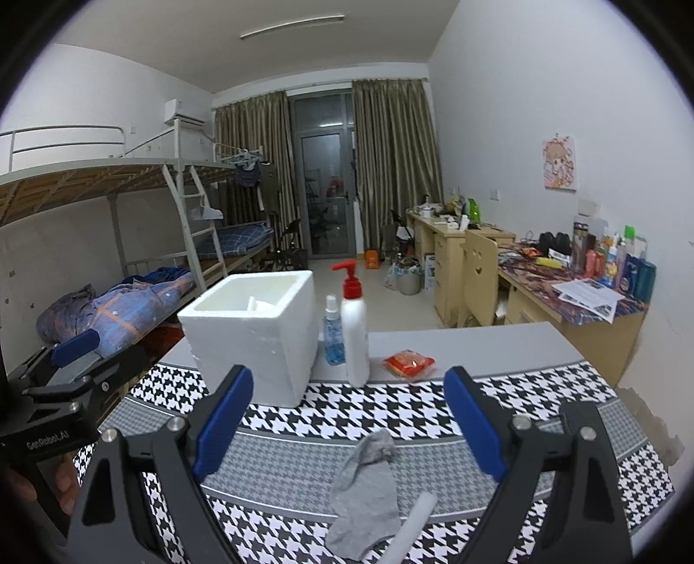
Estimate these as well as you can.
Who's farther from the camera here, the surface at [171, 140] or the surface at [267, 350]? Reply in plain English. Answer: It would be the surface at [171, 140].
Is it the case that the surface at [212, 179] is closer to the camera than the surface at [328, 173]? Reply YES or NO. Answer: YES
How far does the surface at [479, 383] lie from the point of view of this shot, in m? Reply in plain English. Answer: It's roughly 0.38 meters from the lens.
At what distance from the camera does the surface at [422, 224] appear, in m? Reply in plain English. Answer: Maybe 2.53 meters.
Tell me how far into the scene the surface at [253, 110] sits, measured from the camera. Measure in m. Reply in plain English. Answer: Looks like 3.09 meters.
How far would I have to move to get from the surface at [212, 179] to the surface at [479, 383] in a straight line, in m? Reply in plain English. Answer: About 3.61 meters, straight-line.
